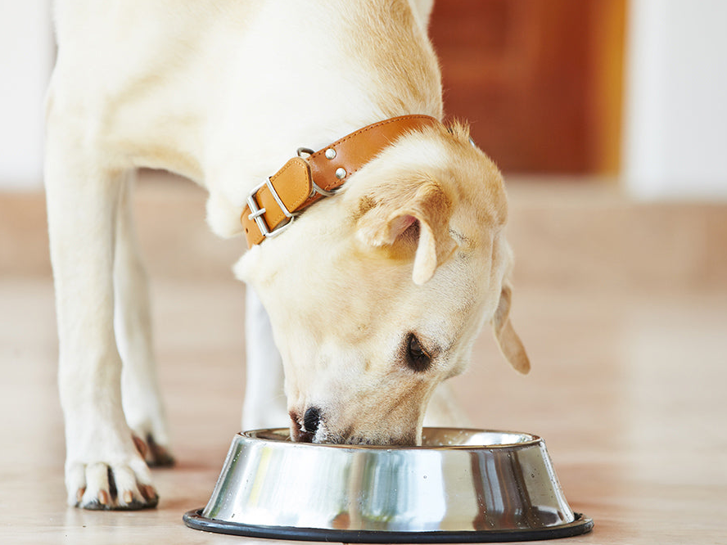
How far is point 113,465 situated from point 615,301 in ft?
15.9

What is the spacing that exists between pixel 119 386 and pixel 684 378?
2440mm

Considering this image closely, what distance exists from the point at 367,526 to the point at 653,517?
1.99 feet

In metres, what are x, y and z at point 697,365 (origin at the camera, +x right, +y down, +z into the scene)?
(1.22, 0.34, 4.62)

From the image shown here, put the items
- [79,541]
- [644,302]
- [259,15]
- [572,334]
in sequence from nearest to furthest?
[79,541]
[259,15]
[572,334]
[644,302]

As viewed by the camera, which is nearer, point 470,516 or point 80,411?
point 470,516

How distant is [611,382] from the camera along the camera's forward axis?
415cm

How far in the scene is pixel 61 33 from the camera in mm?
2445

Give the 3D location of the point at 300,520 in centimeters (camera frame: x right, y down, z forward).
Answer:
(-9, 38, 192)

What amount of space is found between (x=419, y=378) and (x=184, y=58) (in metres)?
0.74

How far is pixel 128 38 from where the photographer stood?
7.67 ft

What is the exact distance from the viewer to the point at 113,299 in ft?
8.03

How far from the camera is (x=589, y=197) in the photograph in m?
7.38

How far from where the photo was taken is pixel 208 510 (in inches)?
80.8

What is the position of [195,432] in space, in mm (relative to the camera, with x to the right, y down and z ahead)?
(-409, 389, 3094)

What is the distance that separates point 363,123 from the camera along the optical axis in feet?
7.14

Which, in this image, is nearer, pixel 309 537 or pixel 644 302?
pixel 309 537

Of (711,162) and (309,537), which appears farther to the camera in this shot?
(711,162)

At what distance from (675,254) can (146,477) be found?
5289 mm

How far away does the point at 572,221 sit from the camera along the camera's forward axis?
7002 millimetres

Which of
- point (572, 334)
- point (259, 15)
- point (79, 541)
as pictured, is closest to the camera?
point (79, 541)

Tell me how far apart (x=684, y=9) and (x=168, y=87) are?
5455 mm

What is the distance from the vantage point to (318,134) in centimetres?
219
